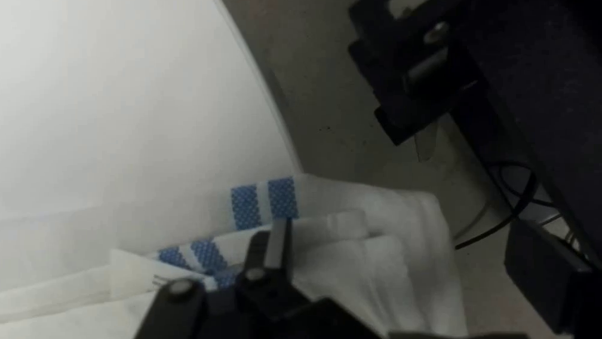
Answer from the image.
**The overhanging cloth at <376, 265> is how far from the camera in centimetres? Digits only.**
16.5

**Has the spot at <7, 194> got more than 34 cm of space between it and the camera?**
No

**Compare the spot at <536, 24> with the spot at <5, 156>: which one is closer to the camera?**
spot at <536, 24>

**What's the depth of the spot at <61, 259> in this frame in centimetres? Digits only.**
20.4

